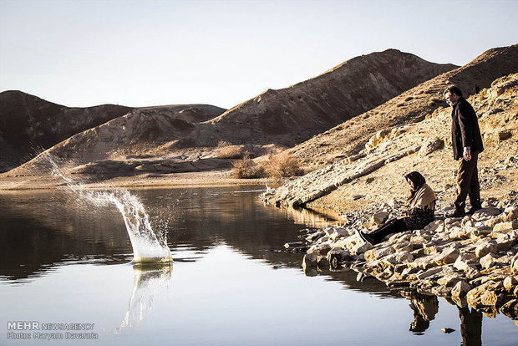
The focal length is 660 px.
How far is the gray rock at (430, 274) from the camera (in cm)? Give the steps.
Edge pixels: (417, 278), (441, 267)
True size ~ 34.9 cm
Size in the image = sqrt((441 - 417)**2 + (278 - 267)**2) = 26 px
Distance from the camera = focal length * true size / size in the image = 660 * 34.9 / 26 = 885.9 cm
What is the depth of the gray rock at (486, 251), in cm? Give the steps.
Edge pixels: (474, 253), (496, 246)
True size ~ 29.2 cm
Size in the image = sqrt((496 - 474)**2 + (253 - 246)**2) = 23 px
Distance from the camera = focal length * true size / size in the image = 660 * 29.2 / 23 = 837.9 cm
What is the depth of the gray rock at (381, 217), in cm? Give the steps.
Edge pixels: (371, 218), (388, 218)
True size ~ 30.5 cm
Size in the image = 388 - 371 = 17 px
Distance from the camera = focal length * true size / size in the image = 660 * 30.5 / 17 = 1184.1 cm
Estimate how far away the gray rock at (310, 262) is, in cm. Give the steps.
Edge pixels: (309, 253), (309, 268)
True size ~ 24.7 cm
Size in the image = 268 - 253 = 15 px
Distance from the camera = focal length * true size / size in the image = 660 * 24.7 / 15 = 1086.8 cm
